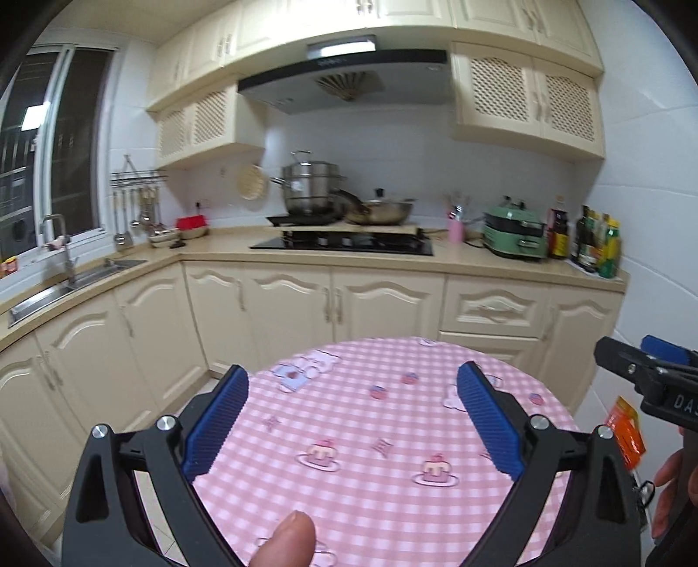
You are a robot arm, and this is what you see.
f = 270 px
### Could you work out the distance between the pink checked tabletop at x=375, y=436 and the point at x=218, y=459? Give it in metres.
around 0.214 m

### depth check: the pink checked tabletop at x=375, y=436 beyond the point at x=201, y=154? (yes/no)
no

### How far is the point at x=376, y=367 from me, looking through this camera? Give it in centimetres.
around 47.2 cm

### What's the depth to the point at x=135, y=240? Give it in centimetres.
around 129.0 cm

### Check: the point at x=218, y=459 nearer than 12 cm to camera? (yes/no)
no

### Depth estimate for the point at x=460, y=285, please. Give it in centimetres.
around 86.0 cm

